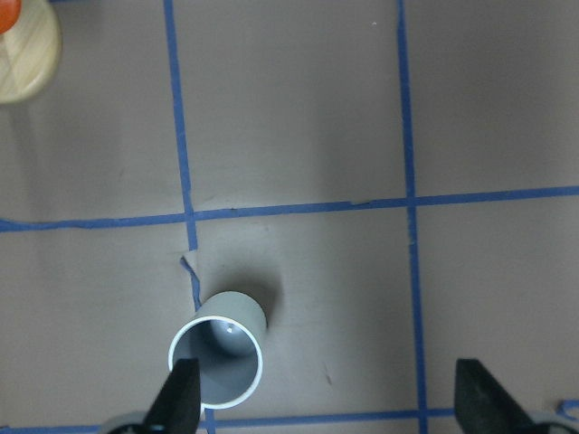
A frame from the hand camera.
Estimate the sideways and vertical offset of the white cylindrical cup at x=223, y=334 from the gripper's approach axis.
3.5 inches to the left, then 4.1 inches down.
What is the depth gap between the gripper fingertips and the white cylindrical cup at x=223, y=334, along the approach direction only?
11.5 inches.
